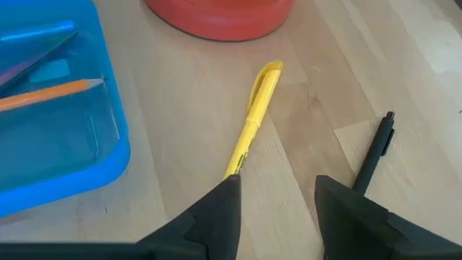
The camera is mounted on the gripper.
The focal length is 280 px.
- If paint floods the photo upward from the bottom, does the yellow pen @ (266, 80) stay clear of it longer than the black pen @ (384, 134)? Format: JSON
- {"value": "yes"}
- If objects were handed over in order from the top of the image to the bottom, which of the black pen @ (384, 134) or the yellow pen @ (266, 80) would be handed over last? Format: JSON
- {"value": "the black pen"}
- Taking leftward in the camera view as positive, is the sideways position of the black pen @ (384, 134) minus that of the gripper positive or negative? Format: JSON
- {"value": "negative"}
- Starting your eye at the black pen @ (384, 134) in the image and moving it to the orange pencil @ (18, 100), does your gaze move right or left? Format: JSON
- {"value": "left"}
